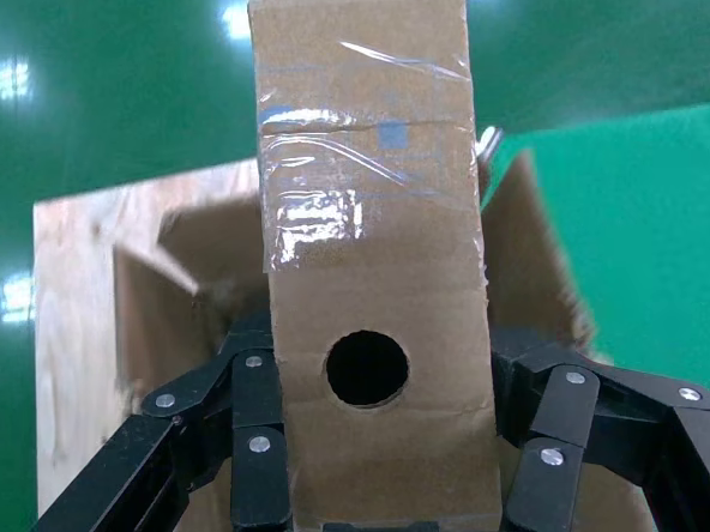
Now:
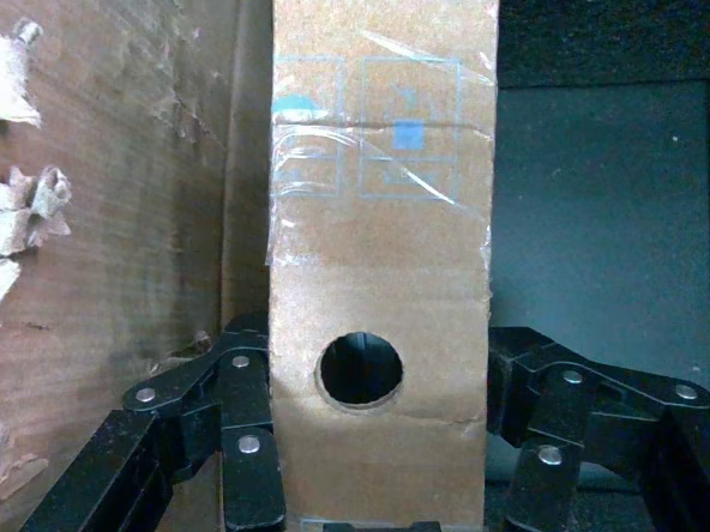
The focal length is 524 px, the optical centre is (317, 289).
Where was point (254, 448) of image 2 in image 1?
on the gripper
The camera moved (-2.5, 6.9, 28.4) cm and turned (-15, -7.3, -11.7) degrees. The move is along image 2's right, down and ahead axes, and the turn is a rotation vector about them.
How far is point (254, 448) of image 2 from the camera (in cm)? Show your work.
Match in image 1: it moves with the camera, so can't triangulate
Depth by eye ≈ 9.6 cm
